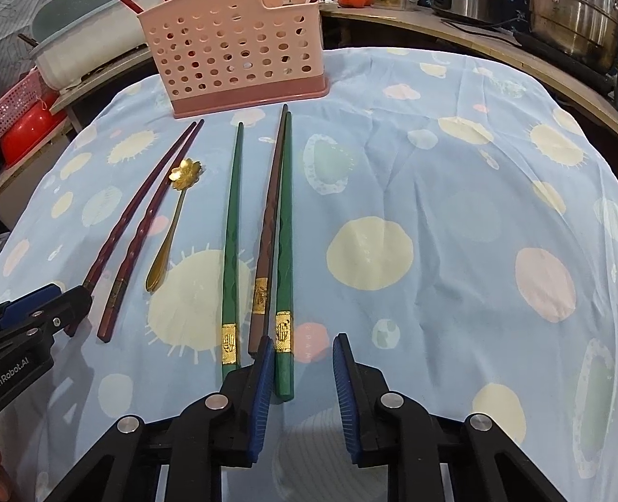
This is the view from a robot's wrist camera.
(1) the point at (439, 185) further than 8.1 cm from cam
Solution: Yes
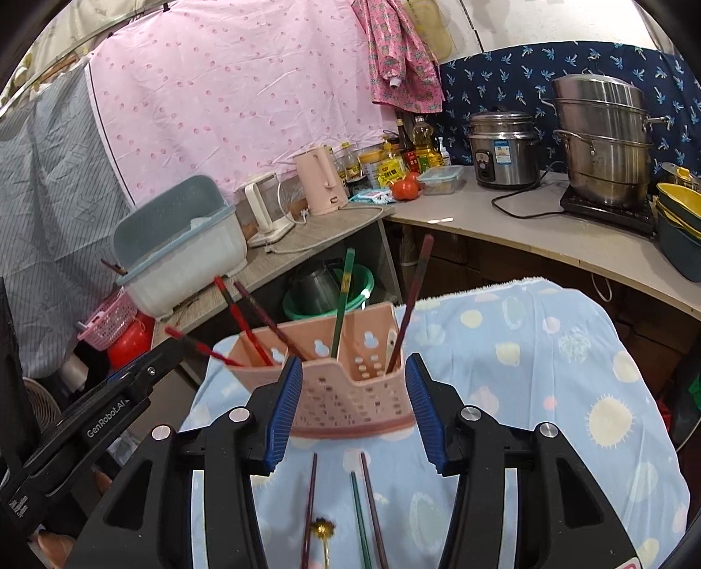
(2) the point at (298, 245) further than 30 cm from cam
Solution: Yes
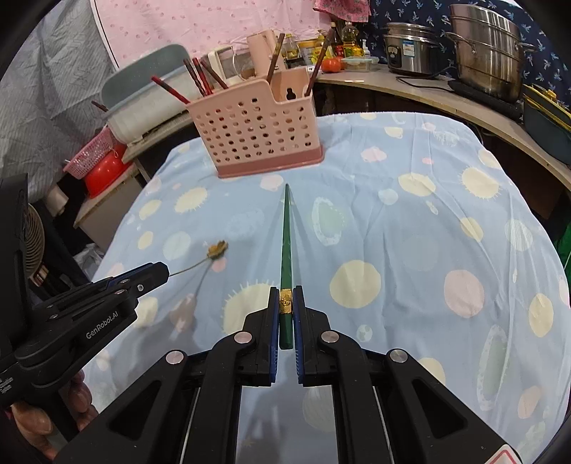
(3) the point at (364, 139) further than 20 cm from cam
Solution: Yes
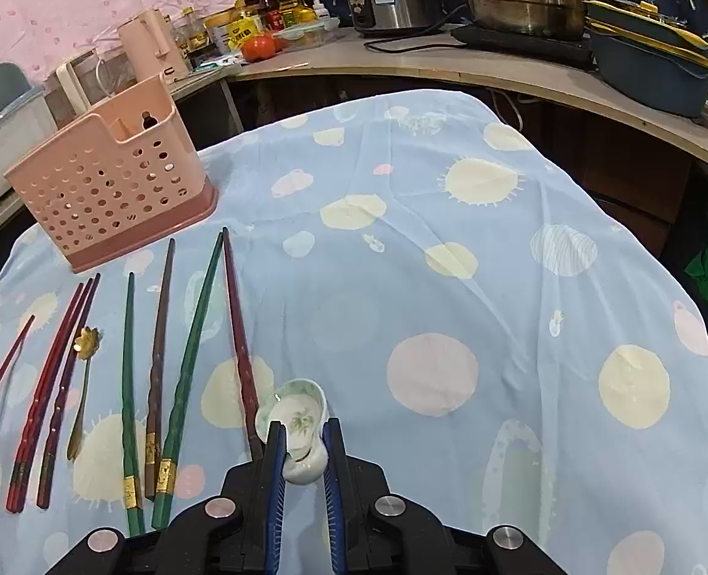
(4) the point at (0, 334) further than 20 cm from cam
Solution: Yes
